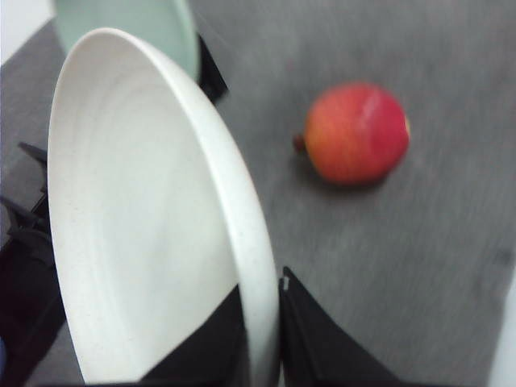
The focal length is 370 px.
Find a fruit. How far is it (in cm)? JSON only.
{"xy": [355, 139], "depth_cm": 26.5}
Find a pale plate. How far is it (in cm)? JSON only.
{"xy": [156, 217], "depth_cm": 18.3}
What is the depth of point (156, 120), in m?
0.166
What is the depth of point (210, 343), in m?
0.081
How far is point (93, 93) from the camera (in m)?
0.189
